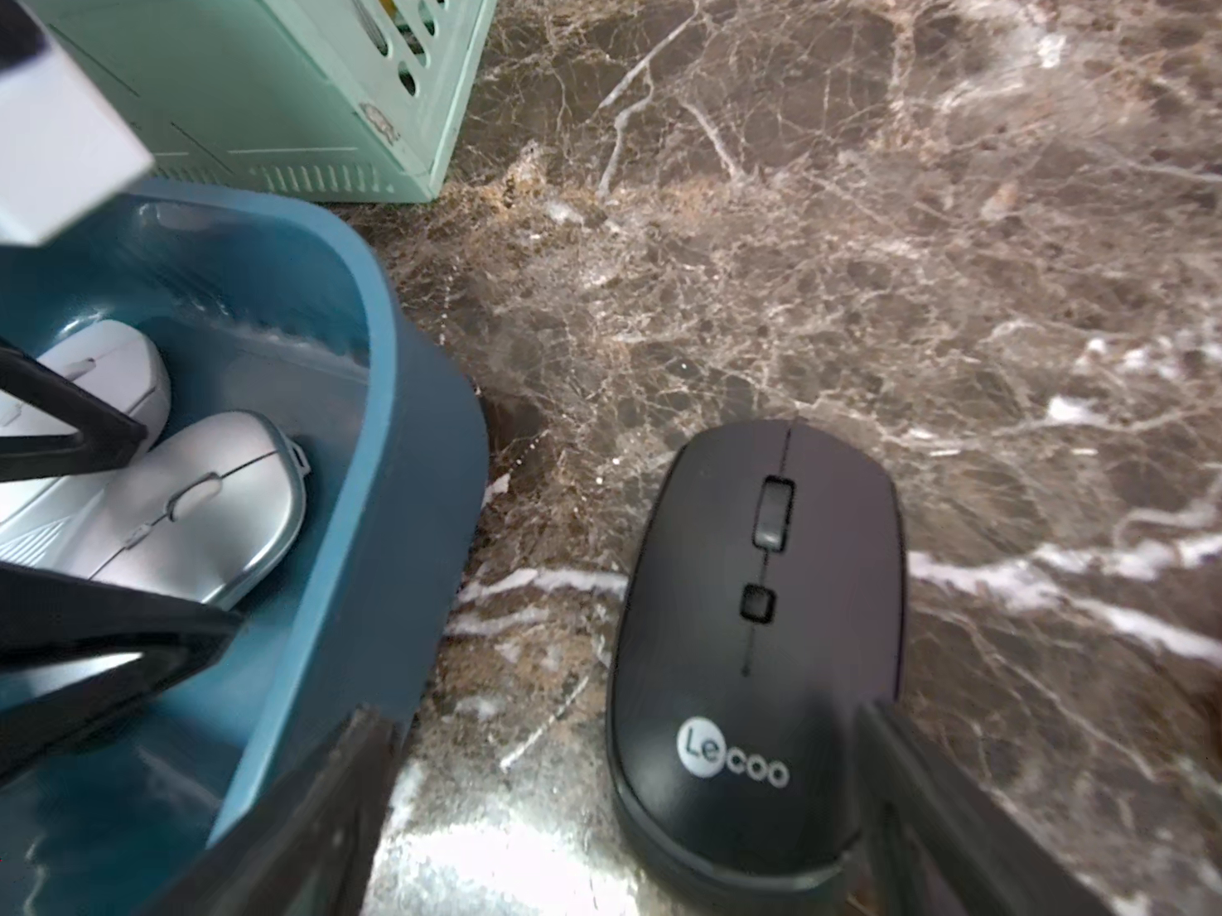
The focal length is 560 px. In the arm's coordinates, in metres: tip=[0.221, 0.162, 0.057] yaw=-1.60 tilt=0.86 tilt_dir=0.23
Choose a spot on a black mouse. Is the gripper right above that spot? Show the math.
Black mouse: at (765, 596)
Spot straight below the gripper: (642, 725)
Offset right in the image ≈ 0.025 m
Offset up in the image ≈ 0.023 m
Image right, in the arm's axes = (cos(yaw), sin(yaw)) = (cos(-1.60), sin(-1.60)) = (-0.029, -1.000)
Image up, in the arm's axes = (-sin(yaw), cos(yaw)) = (1.000, -0.029)
Move = offset right · image right + offset up · image up = 0.025 · (-0.029, -1.000) + 0.023 · (1.000, -0.029) = (0.022, -0.026) m
Target = tip + move = (0.221, 0.162) + (0.022, -0.026) = (0.243, 0.136) m
Length of the move = √(0.022² + (-0.026)²) = 0.034 m
Lined up (within 0.02 m)? 0.034 ≥ 0.02, so no
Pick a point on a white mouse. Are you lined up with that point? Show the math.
White mouse: at (3, 520)
Spot straight below the gripper: (642, 725)
Offset right in the image ≈ -0.203 m
Offset up in the image ≈ 0.046 m
Image right, in the arm's axes = (cos(yaw), sin(yaw)) = (cos(-1.60), sin(-1.60)) = (-0.029, -1.000)
Image up, in the arm's axes = (-sin(yaw), cos(yaw)) = (1.000, -0.029)
Move = offset right · image right + offset up · image up = -0.203 · (-0.029, -1.000) + 0.046 · (1.000, -0.029) = (0.052, 0.202) m
Target = tip + move = (0.221, 0.162) + (0.052, 0.202) = (0.273, 0.364) m
Length of the move = √(0.052² + 0.202²) = 0.209 m
Lined up (within 0.02 m)? 0.209 ≥ 0.02, so no
